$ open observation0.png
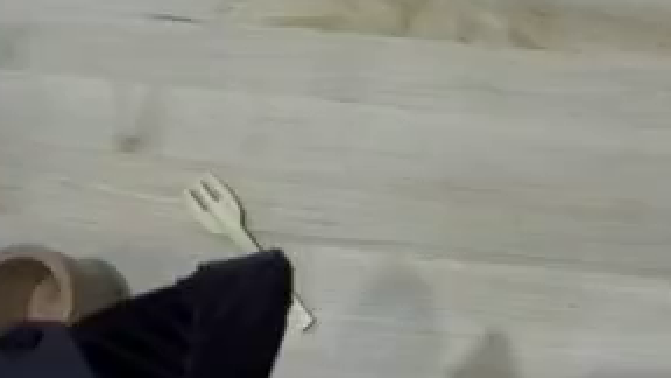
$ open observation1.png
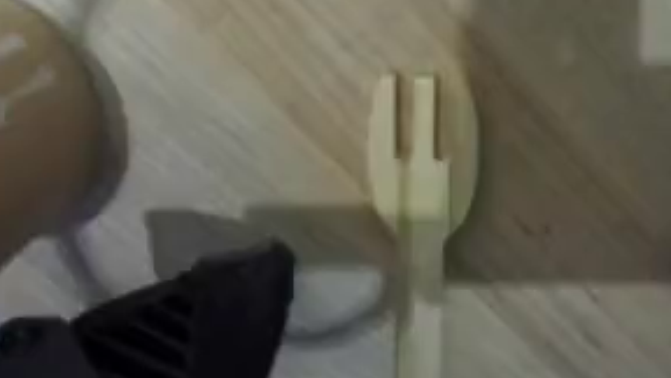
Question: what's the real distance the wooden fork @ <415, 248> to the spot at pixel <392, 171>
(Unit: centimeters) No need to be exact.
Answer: 2 centimeters

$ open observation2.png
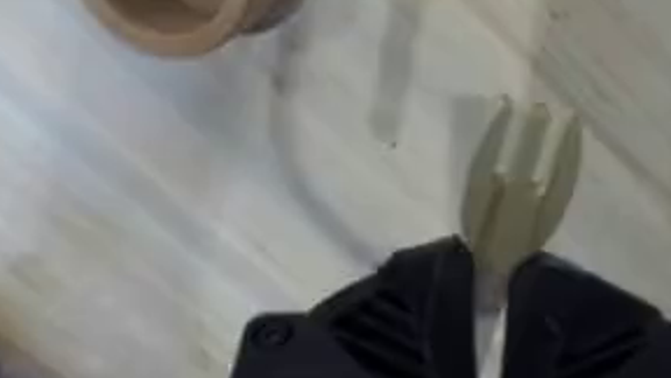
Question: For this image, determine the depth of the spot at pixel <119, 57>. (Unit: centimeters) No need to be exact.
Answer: 35 centimeters

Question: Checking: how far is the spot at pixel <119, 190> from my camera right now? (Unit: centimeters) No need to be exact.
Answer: 38 centimeters

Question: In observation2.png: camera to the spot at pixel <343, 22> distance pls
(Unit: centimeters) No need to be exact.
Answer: 33 centimeters

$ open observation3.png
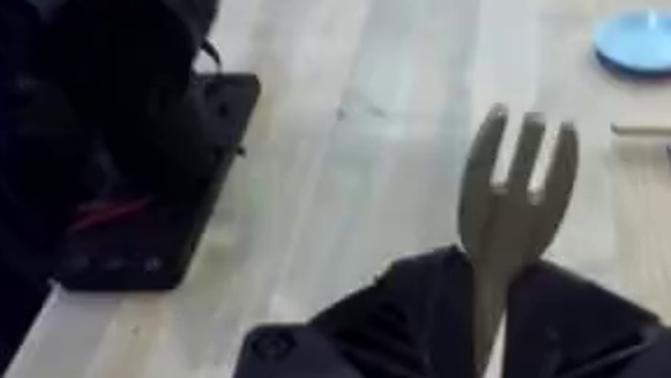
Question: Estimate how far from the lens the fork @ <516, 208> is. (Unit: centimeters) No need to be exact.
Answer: 19 centimeters

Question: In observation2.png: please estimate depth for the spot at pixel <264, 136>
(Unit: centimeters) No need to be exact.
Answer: 36 centimeters

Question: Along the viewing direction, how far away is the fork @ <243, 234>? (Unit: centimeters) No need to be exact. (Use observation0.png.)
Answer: 52 centimeters

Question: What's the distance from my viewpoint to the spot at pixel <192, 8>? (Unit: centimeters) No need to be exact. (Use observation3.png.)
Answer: 47 centimeters

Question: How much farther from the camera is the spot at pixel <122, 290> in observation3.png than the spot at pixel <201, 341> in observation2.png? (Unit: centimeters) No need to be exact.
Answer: 9 centimeters

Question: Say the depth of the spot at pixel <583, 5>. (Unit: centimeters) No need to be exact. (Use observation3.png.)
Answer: 66 centimeters

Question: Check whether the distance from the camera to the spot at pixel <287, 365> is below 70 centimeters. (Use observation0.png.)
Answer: yes

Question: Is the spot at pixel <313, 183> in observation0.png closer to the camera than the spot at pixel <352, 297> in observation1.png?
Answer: no

